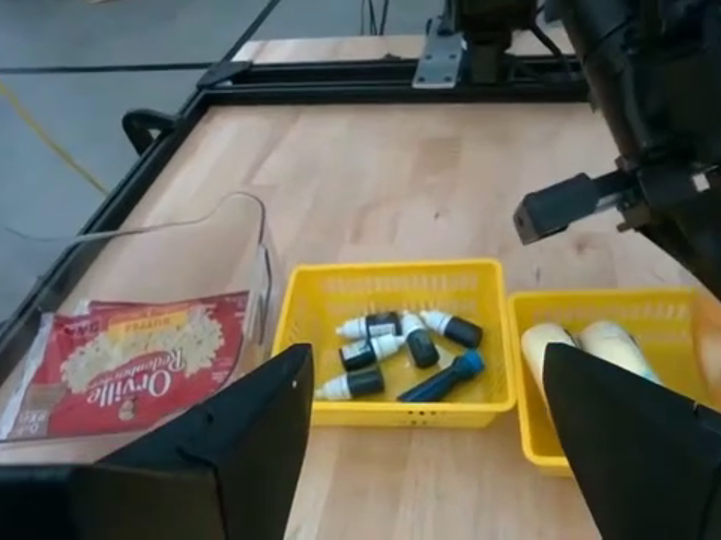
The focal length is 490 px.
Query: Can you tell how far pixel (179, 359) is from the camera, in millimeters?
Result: 345
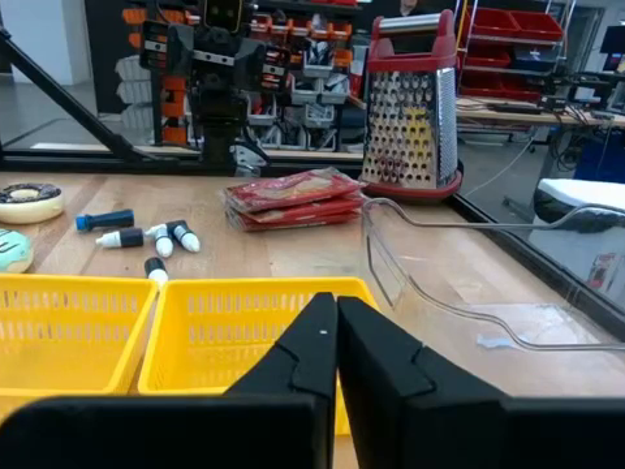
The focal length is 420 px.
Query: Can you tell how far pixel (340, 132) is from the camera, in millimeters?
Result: 2392
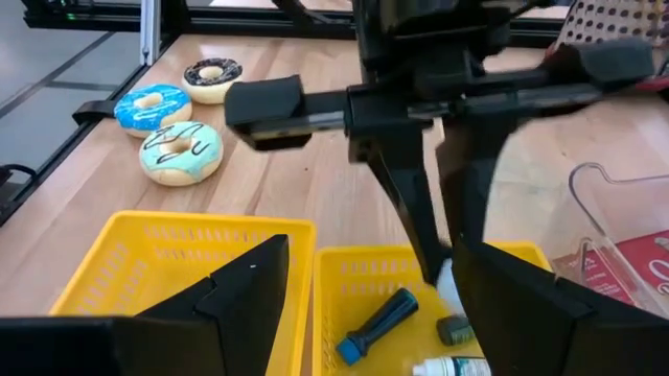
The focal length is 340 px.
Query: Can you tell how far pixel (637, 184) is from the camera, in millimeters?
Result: 234
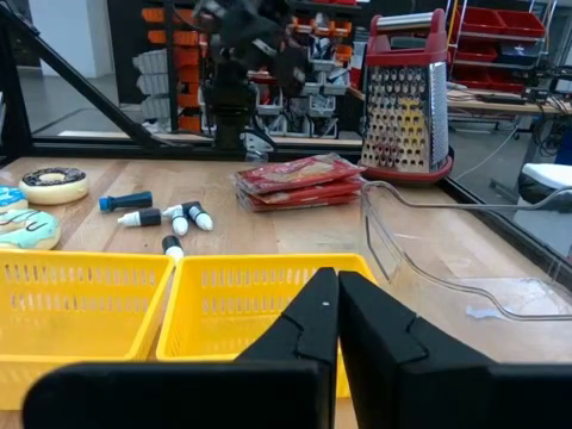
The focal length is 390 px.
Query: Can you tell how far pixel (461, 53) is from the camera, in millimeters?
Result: 4266
